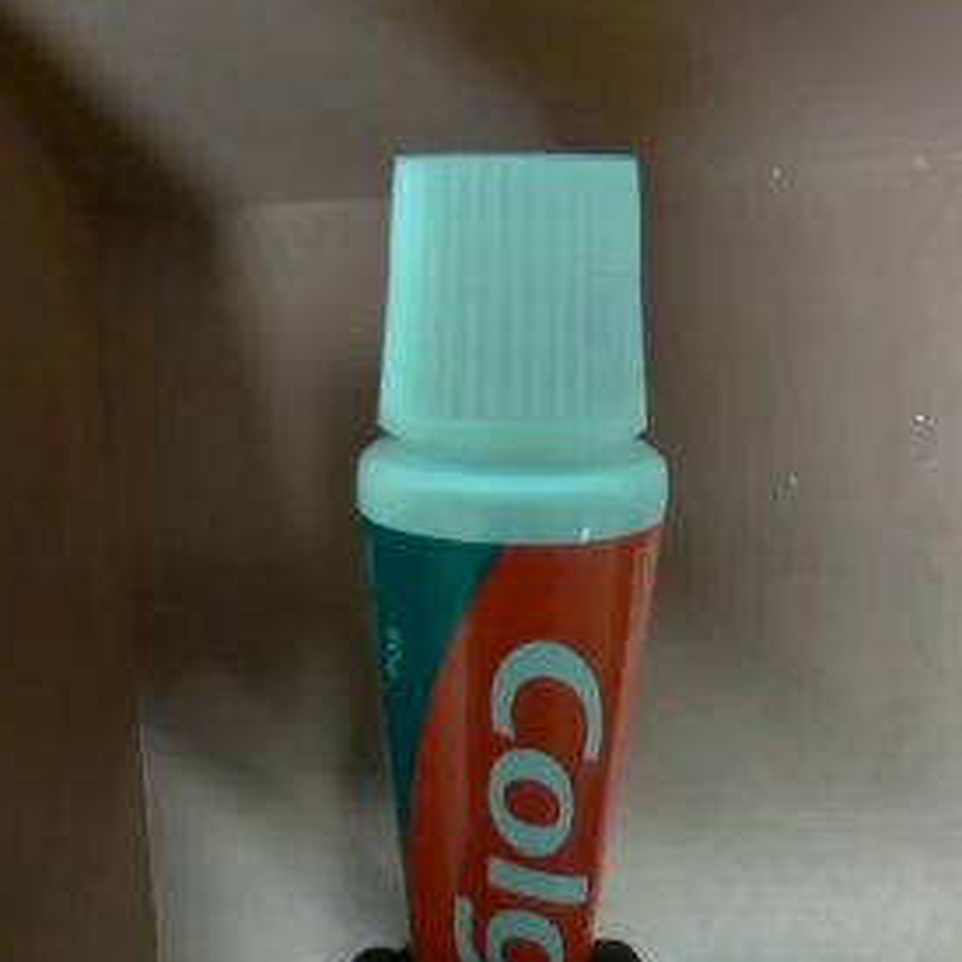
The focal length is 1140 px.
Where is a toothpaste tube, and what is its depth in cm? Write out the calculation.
Pixel: (512, 474)
Endpoints: (383, 692), (627, 692)
Size in pixels = 627 - 383 = 244 px
Physical size ~ 1.6 cm
Depth = focal length * physical size / size in pixels = 1140 * 1.6 / 244 = 7.5 cm
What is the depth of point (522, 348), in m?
0.069
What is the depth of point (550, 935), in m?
0.076
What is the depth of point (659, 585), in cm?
15.8
